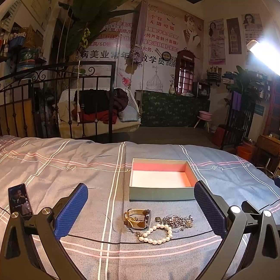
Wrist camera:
Input: Quick one: depth of the spot at pixel x=226, y=130? Use a full sentence.
Output: The spot at pixel x=226, y=130 is at a depth of 1.87 meters.
Input: Tell me how far into the scene the spot at pixel x=63, y=63 sits, measured from the camera. Use a full sentence.
Output: From the lens, the spot at pixel x=63, y=63 is about 0.77 meters away.
Input: I want the one farther from the camera, the spot at pixel x=245, y=107 or the striped bedspread at pixel x=55, y=172. Use a full sentence.
Output: Of the spot at pixel x=245, y=107 and the striped bedspread at pixel x=55, y=172, the more remote from the camera is the spot at pixel x=245, y=107.
Input: i need the depth for the spot at pixel x=224, y=103
Tell me briefly.
Output: The spot at pixel x=224, y=103 sits 2.64 meters from the camera.
Input: Find which of the spot at pixel x=210, y=65 and the spot at pixel x=89, y=145 lies farther from the camera. Use a full sentence.
Output: Of the spot at pixel x=210, y=65 and the spot at pixel x=89, y=145, the more distant from the viewpoint is the spot at pixel x=210, y=65.
Input: The spot at pixel x=226, y=130 and the striped bedspread at pixel x=55, y=172: distance? Use a full sentence.
Output: The distance separating the spot at pixel x=226, y=130 and the striped bedspread at pixel x=55, y=172 is roughly 2.31 meters.
